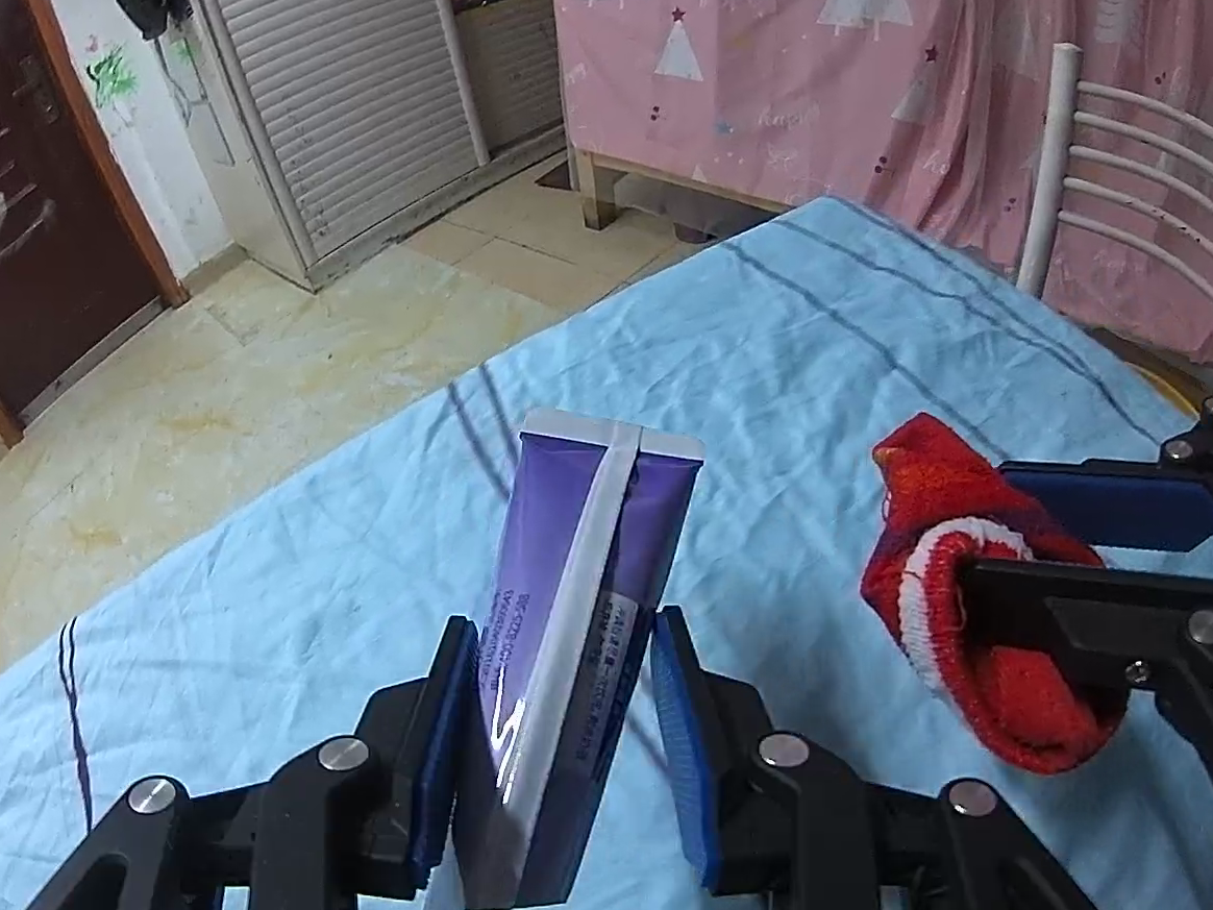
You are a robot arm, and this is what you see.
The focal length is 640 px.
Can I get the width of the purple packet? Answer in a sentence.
The purple packet has a width of 1.1 inches.

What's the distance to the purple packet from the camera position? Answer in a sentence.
The estimated depth of the purple packet from the camera is 5.3 inches.

